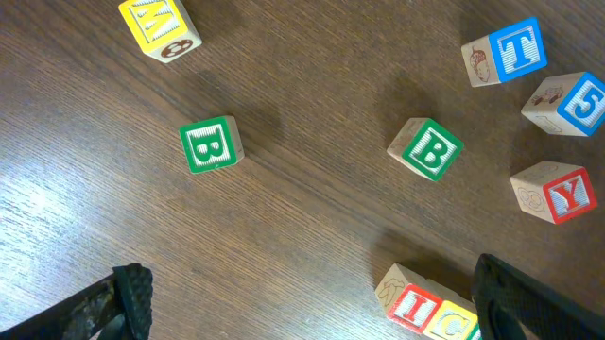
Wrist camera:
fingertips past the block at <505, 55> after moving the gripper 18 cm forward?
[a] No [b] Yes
[b] Yes
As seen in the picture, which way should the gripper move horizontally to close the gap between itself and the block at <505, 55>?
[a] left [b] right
[b] right
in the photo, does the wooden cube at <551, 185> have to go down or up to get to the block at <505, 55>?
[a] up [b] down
[a] up
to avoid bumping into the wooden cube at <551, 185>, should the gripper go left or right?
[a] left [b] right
[a] left
